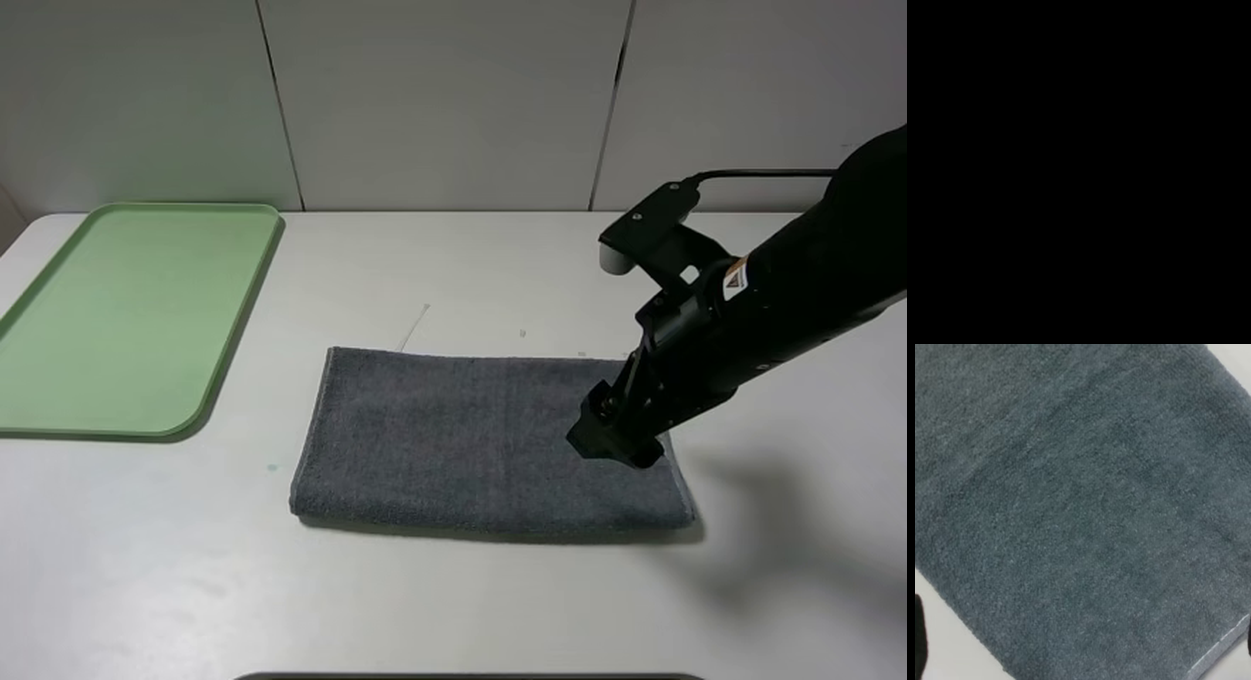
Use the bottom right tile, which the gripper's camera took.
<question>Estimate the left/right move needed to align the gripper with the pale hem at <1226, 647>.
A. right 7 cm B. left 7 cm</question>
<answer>A.</answer>
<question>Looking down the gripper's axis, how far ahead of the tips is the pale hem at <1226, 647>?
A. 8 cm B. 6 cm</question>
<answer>B.</answer>
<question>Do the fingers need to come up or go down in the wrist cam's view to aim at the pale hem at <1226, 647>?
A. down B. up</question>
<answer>A.</answer>
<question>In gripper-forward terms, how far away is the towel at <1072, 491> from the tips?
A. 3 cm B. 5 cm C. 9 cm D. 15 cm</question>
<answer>C.</answer>
